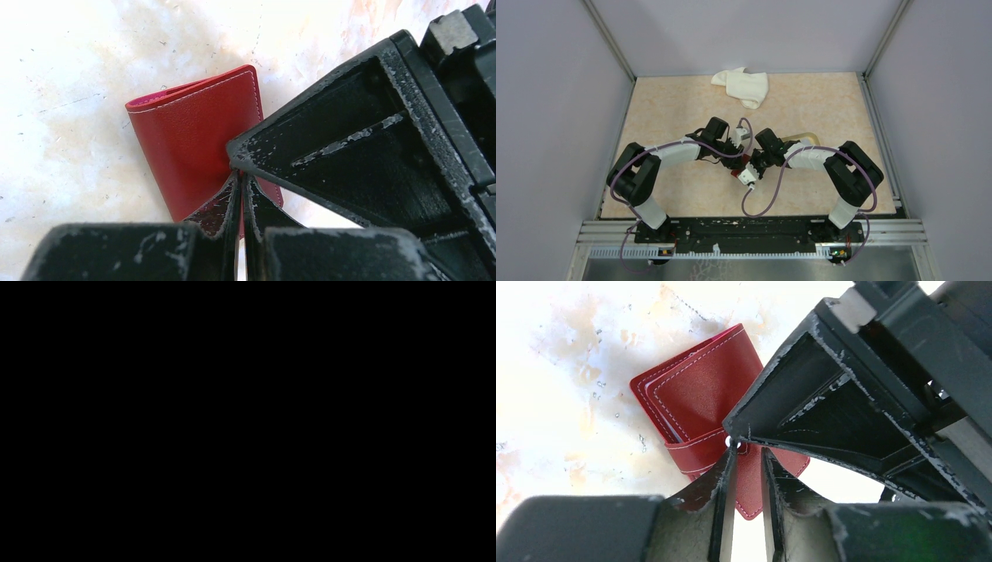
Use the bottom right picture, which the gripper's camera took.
quick check: the dark red card holder located at (698, 395) or point (864, 463) closer to cam?
The nearer one is point (864, 463).
Tell me the distance from the camera to point (534, 353). Give it in inches.
I'd say 5.0in.
How far off is point (650, 523) from whoever took this picture? Give it in inches.
The depth is 1.3in.
Can you tell me which is farther away, point (876, 436) or point (953, 438)?
Looks like point (876, 436).
Is point (634, 356) more in the foreground than point (772, 302)? True or false?
True.
Distance from the dark red card holder located at (698, 395) to point (534, 353)? Give it in inches.
Close to 3.3in.
Give me the direct distance from point (864, 463) to point (634, 356). Give it in inches.
Approximately 5.2in.
